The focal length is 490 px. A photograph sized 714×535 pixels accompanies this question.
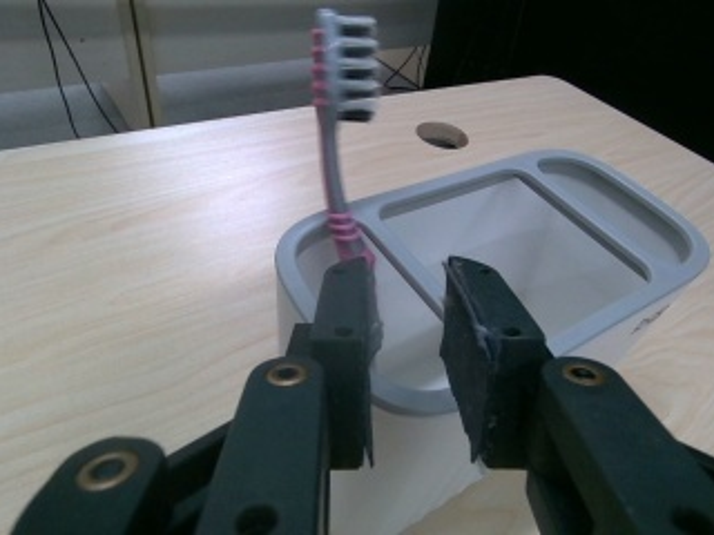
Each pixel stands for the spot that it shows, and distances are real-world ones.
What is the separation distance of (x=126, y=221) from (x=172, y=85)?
56.55 inches

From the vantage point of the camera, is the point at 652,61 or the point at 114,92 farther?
the point at 114,92

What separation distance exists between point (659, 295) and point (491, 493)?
11.6cm

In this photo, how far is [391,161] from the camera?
1.299ft

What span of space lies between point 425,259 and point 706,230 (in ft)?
1.04

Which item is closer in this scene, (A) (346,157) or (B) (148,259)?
(B) (148,259)

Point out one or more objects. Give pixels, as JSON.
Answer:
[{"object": "pink toothbrush", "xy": [333, 168]}]

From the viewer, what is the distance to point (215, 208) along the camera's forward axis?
1.066 ft

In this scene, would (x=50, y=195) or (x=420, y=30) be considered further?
(x=420, y=30)

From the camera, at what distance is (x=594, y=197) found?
20.1 cm

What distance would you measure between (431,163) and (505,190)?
0.688 ft

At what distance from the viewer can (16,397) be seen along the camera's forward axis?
21.5 centimetres

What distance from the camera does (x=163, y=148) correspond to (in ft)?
1.20

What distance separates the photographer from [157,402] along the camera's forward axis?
0.22m

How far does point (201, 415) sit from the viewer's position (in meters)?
0.22

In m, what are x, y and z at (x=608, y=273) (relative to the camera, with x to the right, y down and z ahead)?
(0.093, 0.002, 0.177)

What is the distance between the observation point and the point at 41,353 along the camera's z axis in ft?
0.76

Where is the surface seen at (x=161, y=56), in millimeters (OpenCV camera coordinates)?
(-523, -566, 1298)
